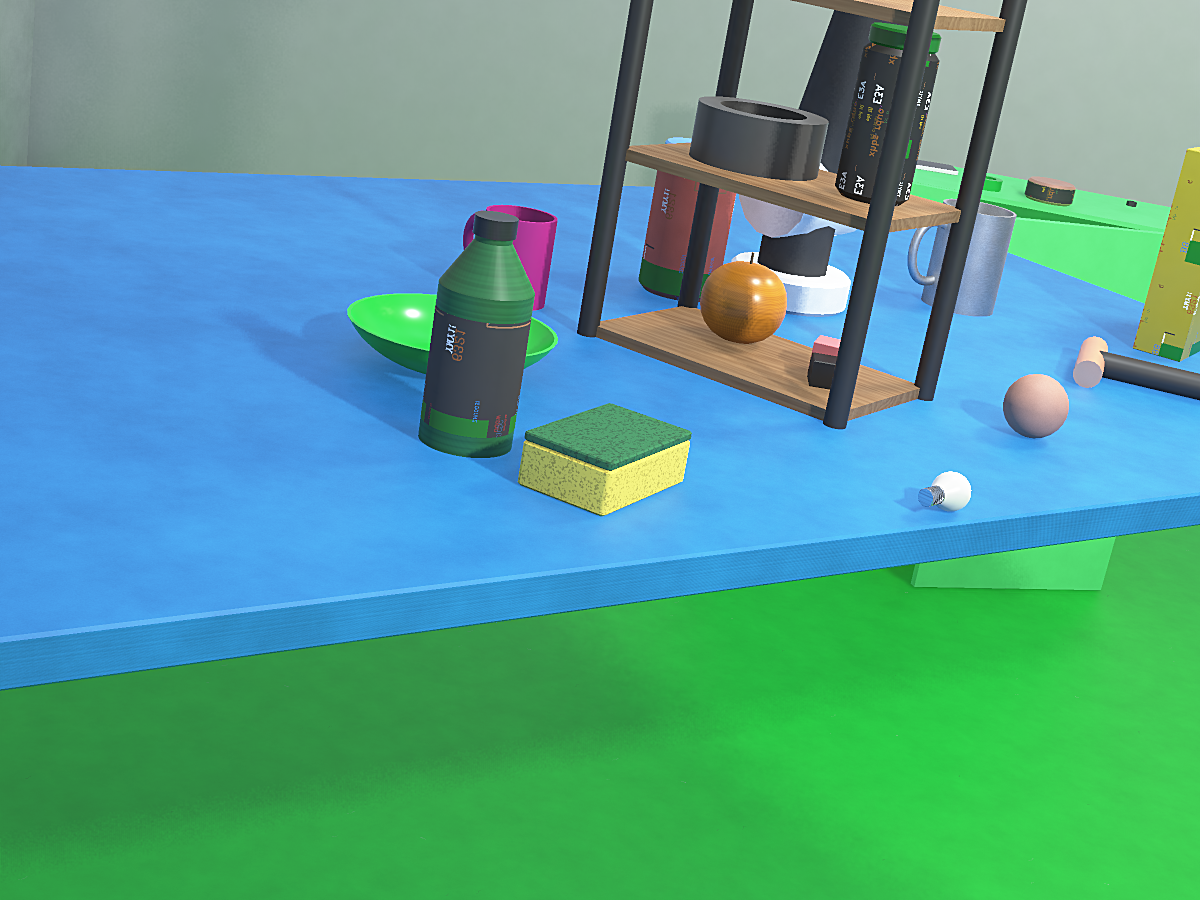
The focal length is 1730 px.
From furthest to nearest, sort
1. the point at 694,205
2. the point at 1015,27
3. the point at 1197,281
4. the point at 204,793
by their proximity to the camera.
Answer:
1. the point at 204,793
2. the point at 1197,281
3. the point at 694,205
4. the point at 1015,27

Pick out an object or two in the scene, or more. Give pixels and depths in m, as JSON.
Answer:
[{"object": "bottle", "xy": [478, 345], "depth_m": 1.164}, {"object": "bulb", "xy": [946, 492], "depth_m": 1.227}]

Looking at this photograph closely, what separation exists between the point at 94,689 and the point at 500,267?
4.385 feet

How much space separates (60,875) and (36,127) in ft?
11.600

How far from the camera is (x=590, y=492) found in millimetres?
1125

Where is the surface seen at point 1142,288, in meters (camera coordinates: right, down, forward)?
(0.935, -0.278, 2.977)

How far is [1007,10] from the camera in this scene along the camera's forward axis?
1.402m

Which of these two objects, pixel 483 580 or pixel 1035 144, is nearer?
pixel 483 580

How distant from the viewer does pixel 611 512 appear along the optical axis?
1.134m

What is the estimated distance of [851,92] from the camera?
166.1cm

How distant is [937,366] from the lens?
150.1 cm

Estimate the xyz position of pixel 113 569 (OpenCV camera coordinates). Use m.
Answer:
(-0.264, 0.065, 0.938)

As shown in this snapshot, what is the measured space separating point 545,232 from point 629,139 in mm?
131

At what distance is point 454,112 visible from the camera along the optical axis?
186.54 inches

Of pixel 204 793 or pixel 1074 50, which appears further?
pixel 1074 50

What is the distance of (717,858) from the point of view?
2.129 meters

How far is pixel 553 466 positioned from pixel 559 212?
92.5 centimetres

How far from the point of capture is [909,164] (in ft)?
4.610
